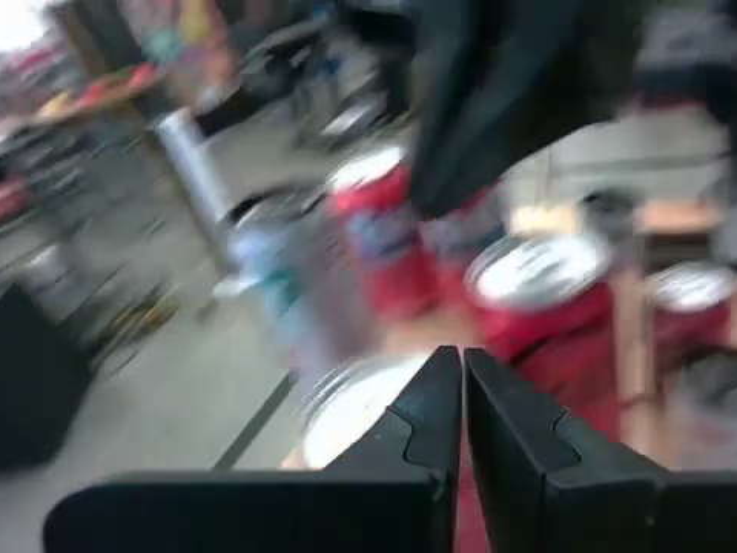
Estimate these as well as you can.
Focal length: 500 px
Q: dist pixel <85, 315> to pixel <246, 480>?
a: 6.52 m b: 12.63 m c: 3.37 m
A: c
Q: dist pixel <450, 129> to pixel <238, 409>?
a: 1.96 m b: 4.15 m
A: a
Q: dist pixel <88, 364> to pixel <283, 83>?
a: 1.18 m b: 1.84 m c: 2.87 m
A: c
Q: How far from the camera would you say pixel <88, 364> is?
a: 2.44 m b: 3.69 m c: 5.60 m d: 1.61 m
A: a
